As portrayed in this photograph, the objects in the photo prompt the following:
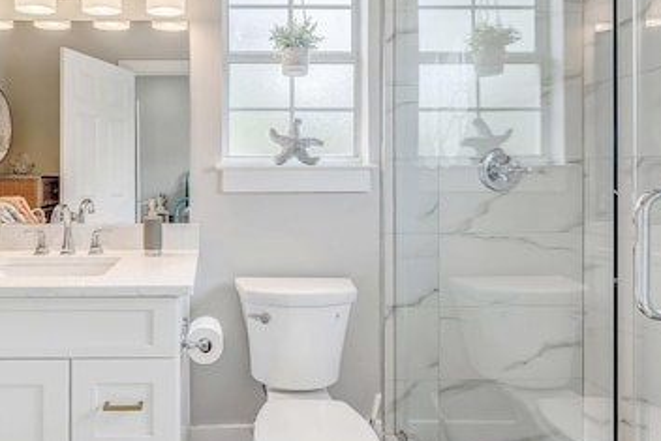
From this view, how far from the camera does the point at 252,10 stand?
7.38 ft

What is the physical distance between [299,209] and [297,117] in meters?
0.36

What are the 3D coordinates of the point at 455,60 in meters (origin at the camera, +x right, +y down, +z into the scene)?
(0.39, -0.51, 1.88)

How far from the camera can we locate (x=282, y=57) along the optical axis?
218 cm

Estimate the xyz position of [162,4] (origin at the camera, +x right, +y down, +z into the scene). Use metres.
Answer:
(-0.61, -0.78, 2.03)

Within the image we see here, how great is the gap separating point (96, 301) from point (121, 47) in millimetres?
1031

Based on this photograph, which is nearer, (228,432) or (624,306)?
(624,306)

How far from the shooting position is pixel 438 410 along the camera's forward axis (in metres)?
2.01

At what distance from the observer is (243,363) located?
2.27 metres

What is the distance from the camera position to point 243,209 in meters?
2.21

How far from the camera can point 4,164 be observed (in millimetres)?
2066

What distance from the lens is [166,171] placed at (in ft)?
7.08

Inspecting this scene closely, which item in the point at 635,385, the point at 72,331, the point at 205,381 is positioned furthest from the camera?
the point at 205,381

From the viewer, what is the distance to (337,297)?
2.03 meters

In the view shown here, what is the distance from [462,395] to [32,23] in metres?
1.96

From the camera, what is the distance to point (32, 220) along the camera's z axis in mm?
2113

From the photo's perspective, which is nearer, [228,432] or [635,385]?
[635,385]

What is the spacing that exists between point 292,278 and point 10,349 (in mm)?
986

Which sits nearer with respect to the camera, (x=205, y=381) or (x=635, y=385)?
(x=635, y=385)

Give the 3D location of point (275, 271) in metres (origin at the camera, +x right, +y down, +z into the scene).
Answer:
(-0.22, 0.19, 2.24)

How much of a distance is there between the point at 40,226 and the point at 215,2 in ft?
3.48

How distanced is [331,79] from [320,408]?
122 centimetres

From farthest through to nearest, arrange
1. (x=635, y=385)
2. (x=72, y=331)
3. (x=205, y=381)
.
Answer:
(x=205, y=381) > (x=635, y=385) > (x=72, y=331)
